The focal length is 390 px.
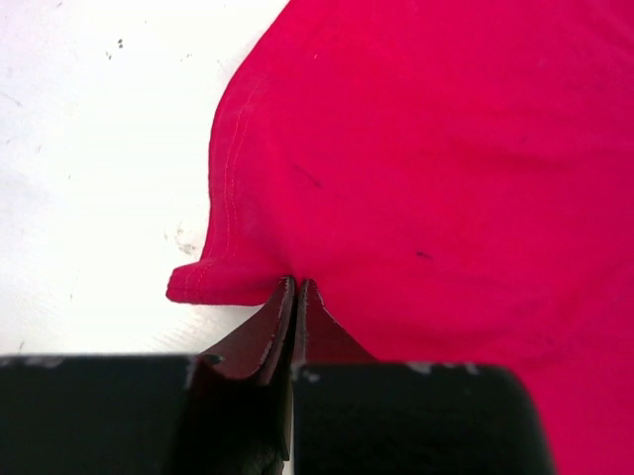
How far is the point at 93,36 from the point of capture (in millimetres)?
240

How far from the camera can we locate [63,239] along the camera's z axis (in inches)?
9.42

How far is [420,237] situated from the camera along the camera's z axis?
0.833 ft

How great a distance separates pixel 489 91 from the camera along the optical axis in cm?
26.4

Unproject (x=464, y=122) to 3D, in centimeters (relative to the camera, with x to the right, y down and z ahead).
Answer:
(9.9, -7.9, 25.6)

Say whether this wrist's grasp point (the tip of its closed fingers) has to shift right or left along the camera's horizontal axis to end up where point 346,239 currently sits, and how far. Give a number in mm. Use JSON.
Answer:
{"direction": "right", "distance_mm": 24}

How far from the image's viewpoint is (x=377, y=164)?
0.830ft

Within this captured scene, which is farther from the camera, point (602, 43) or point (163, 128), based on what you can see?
point (602, 43)

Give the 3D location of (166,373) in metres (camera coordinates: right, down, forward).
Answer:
(-0.012, 0.011, 0.032)

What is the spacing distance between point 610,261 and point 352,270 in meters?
0.189

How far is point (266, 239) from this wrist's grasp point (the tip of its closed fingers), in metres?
0.066

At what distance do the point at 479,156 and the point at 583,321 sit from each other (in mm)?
134

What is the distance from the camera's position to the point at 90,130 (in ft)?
0.790

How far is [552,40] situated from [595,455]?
0.288 meters

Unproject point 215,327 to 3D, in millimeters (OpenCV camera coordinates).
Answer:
(-63, 54, 248)

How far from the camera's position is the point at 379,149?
0.253 meters

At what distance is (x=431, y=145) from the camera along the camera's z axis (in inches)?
10.06

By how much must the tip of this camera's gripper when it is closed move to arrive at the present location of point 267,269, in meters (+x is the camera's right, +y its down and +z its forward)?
(-0.019, -0.003, 0.052)

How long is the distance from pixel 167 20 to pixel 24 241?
0.542 ft

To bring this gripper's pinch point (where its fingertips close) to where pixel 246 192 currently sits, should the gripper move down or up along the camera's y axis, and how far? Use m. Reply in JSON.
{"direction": "up", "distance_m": 0.045}

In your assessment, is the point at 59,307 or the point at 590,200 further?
the point at 590,200

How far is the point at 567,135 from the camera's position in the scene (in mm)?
269

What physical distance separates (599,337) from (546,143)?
139mm

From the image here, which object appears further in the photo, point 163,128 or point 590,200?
point 590,200

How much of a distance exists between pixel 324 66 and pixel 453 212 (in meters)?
0.127
